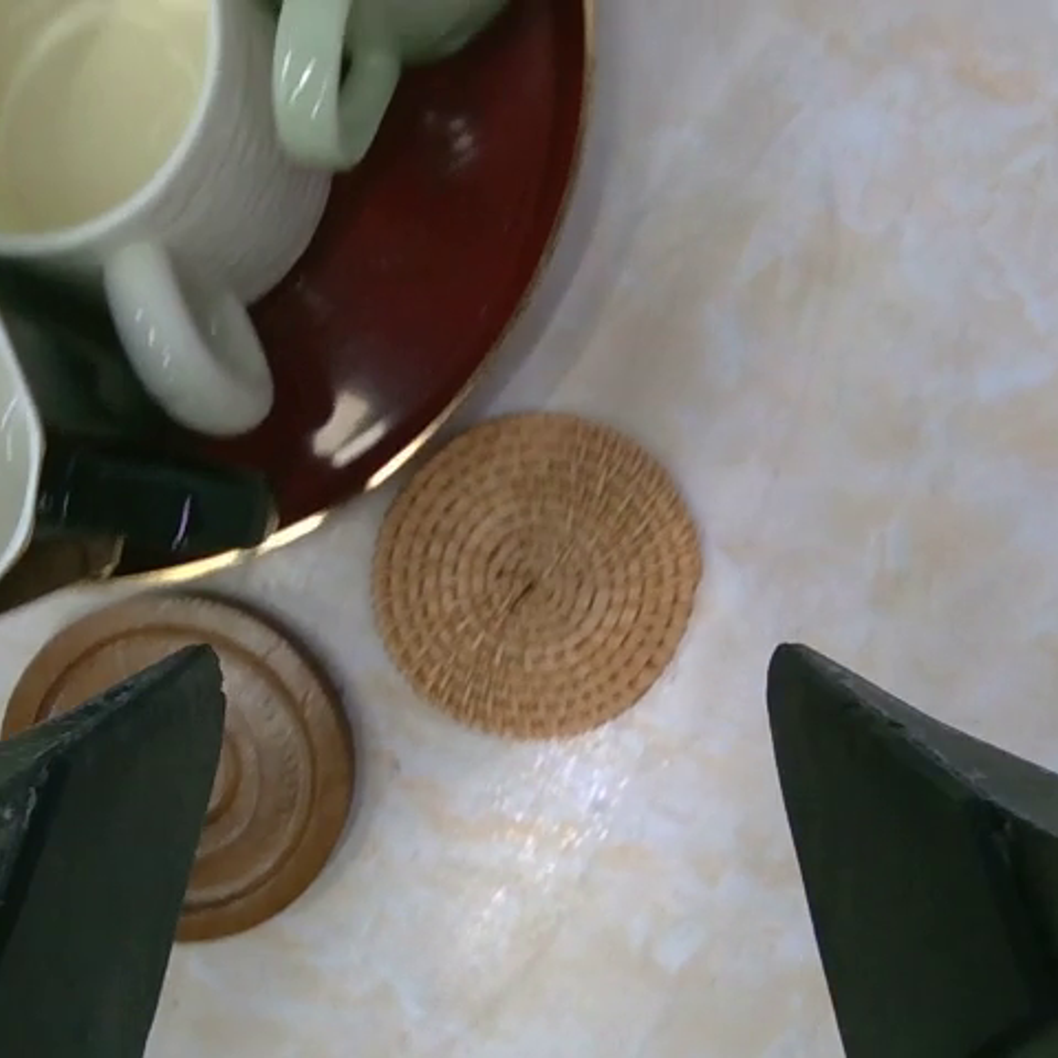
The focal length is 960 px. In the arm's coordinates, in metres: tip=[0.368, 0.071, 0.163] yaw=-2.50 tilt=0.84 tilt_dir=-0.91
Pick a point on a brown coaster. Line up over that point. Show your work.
Brown coaster: pixel (536, 574)
Going straight down, the gripper lands at: (509, 587)
Offset right in the image ≈ 0.008 m
Offset up in the image ≈ 0.004 m
Image right, in the arm's axes = (cos(yaw), sin(yaw)) = (cos(-2.50), sin(-2.50)) = (-0.801, -0.598)
Image up, in the arm's axes = (-sin(yaw), cos(yaw)) = (0.598, -0.801)
Move = offset right × image right + offset up × image up = 0.008 × (-0.801, -0.598) + 0.004 × (0.598, -0.801) = (-0.004, -0.008) m
Goal = tip + move = (0.368, 0.071) + (-0.004, -0.008) = (0.364, 0.063) m
Distance to move = √((-0.004)² + (-0.008)²) = 0.009 m
Lined up to begin with (within 0.02 m)? 0.009 < 0.02, so yes
